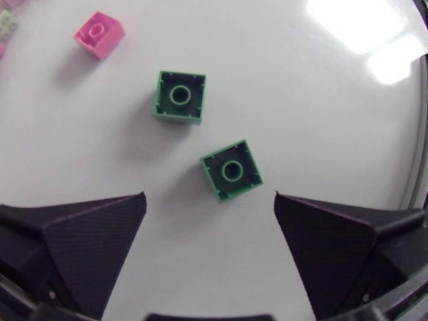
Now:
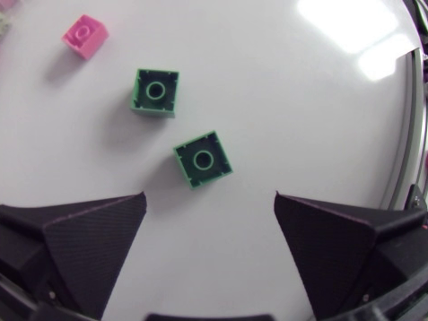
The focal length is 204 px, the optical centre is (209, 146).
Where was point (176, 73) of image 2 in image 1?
[202, 77]
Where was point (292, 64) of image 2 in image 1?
[317, 68]
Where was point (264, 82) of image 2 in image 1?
[290, 88]
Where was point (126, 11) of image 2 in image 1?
[144, 9]
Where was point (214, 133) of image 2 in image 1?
[244, 142]
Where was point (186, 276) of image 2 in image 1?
[207, 288]
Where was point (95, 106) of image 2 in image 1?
[112, 110]
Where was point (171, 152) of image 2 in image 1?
[197, 162]
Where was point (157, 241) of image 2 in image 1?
[179, 254]
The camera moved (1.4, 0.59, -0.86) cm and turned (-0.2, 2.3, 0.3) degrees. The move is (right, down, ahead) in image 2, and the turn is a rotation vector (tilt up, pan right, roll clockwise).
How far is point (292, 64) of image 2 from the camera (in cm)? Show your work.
Match in image 1: (317, 68)
Lens distortion: too large to triangulate
Estimated depth ≈ 17.5 cm
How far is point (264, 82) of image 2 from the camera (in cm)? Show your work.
Match in image 1: (290, 88)
Lens distortion: too large to triangulate
Estimated depth ≈ 16.9 cm
